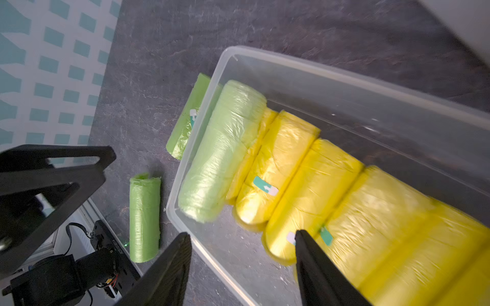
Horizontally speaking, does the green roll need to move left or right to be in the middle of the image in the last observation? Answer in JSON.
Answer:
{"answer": "right"}
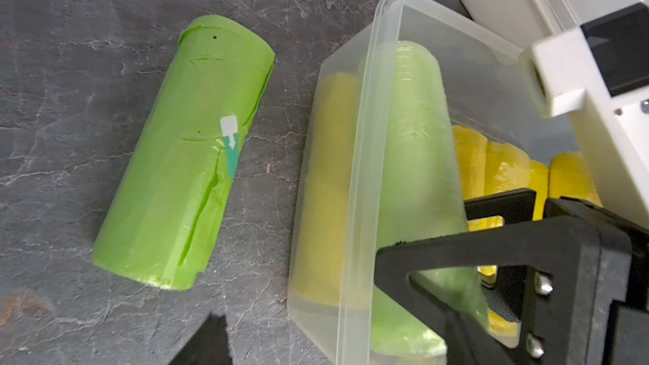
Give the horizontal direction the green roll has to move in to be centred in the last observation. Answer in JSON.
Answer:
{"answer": "right"}
